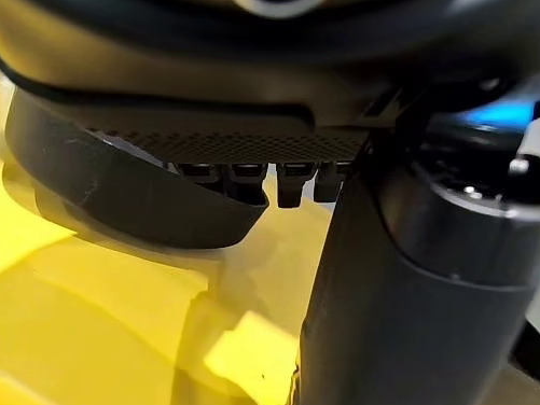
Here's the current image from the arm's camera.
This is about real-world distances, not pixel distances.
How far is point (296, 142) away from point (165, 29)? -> 3.6 centimeters
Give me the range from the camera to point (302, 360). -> 8.3 centimeters
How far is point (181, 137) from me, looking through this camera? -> 7.2 centimeters
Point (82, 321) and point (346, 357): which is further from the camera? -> point (82, 321)
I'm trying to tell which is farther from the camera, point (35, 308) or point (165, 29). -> point (35, 308)
